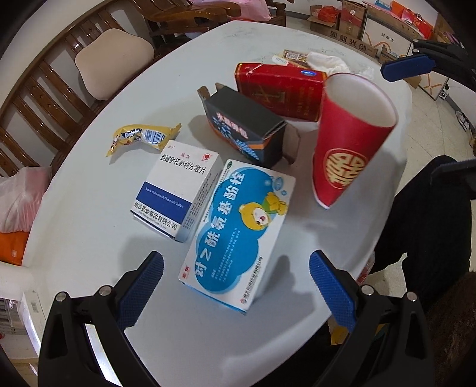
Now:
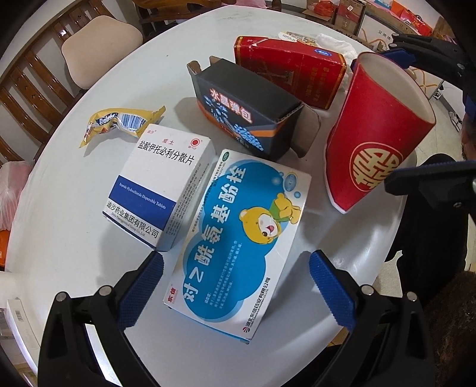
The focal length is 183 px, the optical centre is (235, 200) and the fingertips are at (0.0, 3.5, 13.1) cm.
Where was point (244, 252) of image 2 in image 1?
[242, 236]
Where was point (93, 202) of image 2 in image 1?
[120, 204]
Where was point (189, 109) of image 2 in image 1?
[201, 125]
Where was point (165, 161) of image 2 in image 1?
[183, 171]
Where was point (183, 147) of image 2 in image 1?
[197, 160]
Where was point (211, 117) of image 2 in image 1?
[218, 133]
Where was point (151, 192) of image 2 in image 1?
[172, 195]
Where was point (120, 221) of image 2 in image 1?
[145, 217]
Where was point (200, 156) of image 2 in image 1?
[210, 167]
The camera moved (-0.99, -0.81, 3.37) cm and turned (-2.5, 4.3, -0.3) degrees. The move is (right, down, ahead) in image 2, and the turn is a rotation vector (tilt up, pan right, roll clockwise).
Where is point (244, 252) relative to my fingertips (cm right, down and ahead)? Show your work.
Same point in image 1: (242, 236)
Lens distortion: too large to triangulate
Depth by eye ≈ 9.7 cm
Right of the camera = (x - centre x) × depth / focal length = (244 - 235) × 9.7 / 183 = 0.5 cm
Down from the camera = (y - centre y) × depth / focal length = (252 - 200) × 9.7 / 183 = 2.8 cm
From the fingertips = (right, down, depth) - fingertips = (0.5, 2.8, 9.7) - (0.0, 3.5, 13.1) = (0.5, -0.7, -3.4) cm
Would closing now pinch that exact spot? maybe
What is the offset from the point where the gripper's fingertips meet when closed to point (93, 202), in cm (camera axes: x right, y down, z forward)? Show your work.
Same point in image 1: (120, 204)
Lens distortion: too large to triangulate
Depth by eye ≈ 13.9 cm
Right of the camera ≈ -13.9 cm
Down from the camera ≈ 0.2 cm
From the fingertips = (right, down, depth) - fingertips = (-13.9, 0.2, 13.9) - (0.0, 3.5, 13.1) = (-13.9, -3.3, 0.8) cm
Would closing now pinch that exact spot? no
